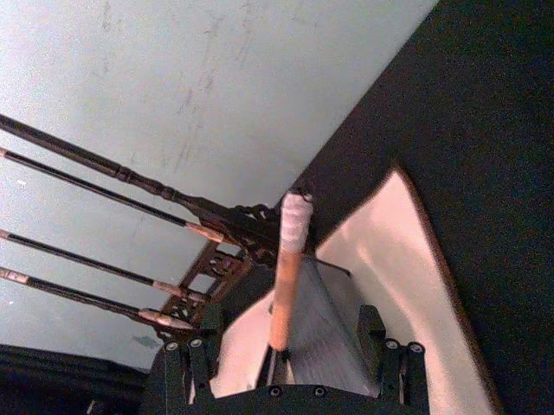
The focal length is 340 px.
Quick one: depth of the spot at (460, 100)?
approx. 0.256 metres

the depth at the spot at (235, 116)?
approx. 0.434 metres

Where along the depth axis is the spot at (216, 187), counting from the camera?
approx. 0.521 metres

So how far away from us is the spot at (441, 359) in this picture?
approx. 0.190 metres

What's the distance to the spot at (40, 58) from the camera position?
approx. 0.387 metres

Estimate depth: the spot at (527, 395).
approx. 0.150 metres

